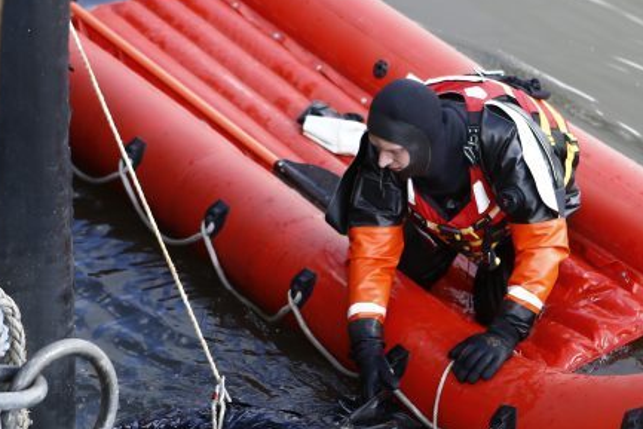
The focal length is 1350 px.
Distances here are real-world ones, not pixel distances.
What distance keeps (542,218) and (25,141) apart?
5.54 feet

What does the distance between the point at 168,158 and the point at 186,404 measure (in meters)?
1.03

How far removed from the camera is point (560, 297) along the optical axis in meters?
4.52

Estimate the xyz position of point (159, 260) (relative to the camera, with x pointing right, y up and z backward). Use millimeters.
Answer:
(-609, -174, -5112)

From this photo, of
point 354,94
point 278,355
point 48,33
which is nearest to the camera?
point 48,33

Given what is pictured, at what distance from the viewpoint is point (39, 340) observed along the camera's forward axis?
3.18m

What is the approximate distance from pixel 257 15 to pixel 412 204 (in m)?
1.83

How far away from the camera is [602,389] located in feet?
12.6

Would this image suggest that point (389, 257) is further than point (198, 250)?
No

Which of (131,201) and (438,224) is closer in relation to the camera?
(438,224)

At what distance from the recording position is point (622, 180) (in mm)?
4629

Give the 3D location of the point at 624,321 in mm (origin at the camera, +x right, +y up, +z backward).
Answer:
(984, -347, -4352)

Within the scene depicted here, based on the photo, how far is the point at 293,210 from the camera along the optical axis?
4643mm

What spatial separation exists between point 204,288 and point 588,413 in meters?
1.67

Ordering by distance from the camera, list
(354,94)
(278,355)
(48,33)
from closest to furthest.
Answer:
1. (48,33)
2. (278,355)
3. (354,94)

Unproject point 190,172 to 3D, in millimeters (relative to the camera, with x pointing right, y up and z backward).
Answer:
(-469, 150, -4871)

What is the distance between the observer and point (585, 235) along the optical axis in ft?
15.5

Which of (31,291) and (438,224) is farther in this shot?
(438,224)

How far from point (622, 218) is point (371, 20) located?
146 centimetres

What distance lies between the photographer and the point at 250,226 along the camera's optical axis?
15.3ft

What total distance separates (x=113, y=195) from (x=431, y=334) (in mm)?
1778

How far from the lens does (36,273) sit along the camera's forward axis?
10.1 feet

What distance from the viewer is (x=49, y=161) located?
117 inches
